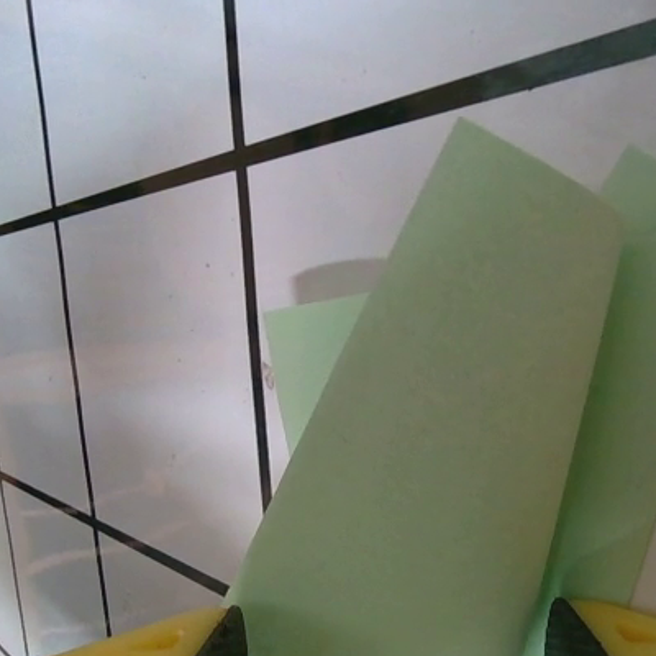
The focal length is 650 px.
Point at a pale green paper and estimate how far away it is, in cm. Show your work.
Position in the image: (386, 592)
Edge pixels: (300, 440), (557, 505)
Size in the image = sqrt((557 - 300)^2 + (505 - 440)^2) = 265 px
Actual size: about 3.6 cm
Distance = focal length * actual size / size in the image = 650 * 3.6 / 265 = 8.8 cm
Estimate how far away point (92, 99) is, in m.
0.170
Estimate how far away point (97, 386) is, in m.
0.196
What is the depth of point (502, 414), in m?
0.084
